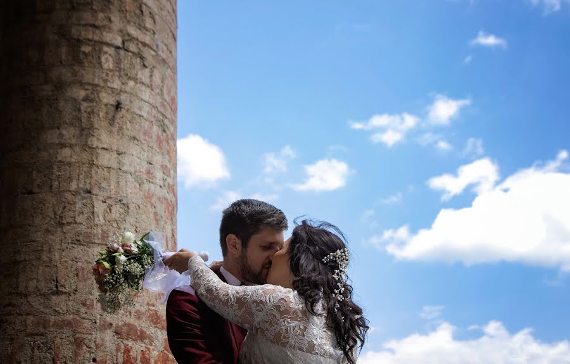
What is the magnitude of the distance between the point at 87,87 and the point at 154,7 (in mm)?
1137

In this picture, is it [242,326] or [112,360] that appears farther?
[112,360]

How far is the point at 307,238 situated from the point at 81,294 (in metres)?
2.40

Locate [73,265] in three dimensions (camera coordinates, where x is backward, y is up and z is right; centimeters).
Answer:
(-495, -64, -161)

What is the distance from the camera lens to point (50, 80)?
5.47m

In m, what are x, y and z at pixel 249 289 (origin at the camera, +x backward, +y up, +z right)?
(-3.03, -0.50, -0.17)

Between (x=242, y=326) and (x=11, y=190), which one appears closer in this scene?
(x=242, y=326)

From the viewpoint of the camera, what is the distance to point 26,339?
481 cm

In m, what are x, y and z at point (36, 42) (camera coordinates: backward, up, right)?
(-5.62, 1.20, -2.15)

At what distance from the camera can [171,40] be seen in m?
6.30

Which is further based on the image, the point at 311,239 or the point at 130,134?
the point at 130,134

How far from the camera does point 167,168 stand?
580cm

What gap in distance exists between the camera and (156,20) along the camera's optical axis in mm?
6086

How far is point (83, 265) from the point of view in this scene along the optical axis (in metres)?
4.96

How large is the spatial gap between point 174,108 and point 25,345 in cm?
251

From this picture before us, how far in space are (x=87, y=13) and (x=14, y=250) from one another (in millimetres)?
2113

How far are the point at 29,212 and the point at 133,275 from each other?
71.5 inches

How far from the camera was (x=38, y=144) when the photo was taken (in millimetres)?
5312

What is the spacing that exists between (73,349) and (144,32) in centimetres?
283

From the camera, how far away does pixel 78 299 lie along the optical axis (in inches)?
193

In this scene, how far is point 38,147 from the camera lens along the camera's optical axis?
17.4ft
